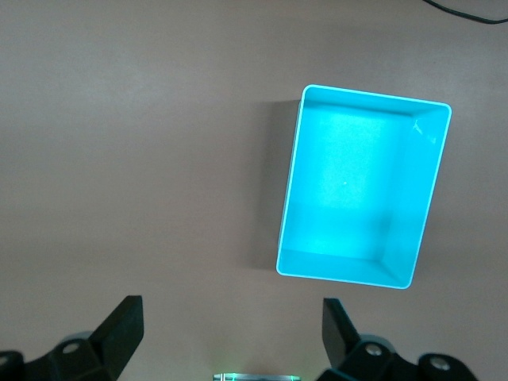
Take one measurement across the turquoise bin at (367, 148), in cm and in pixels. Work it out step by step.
True span ~ 25.1 cm
Opposite edges: (289, 177), (430, 199)
Span in the image = sqrt((430 - 289)**2 + (199 - 177)**2) = 143 px
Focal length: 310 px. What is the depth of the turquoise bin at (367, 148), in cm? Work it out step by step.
Distance from the camera = focal length * true span / span in the image = 310 * 25.1 / 143 = 54.4 cm
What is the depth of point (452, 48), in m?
0.569
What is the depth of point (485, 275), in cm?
64.7
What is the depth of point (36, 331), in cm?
66.4
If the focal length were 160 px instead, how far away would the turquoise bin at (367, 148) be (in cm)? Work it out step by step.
Distance from the camera = focal length * true span / span in the image = 160 * 25.1 / 143 = 28.1 cm
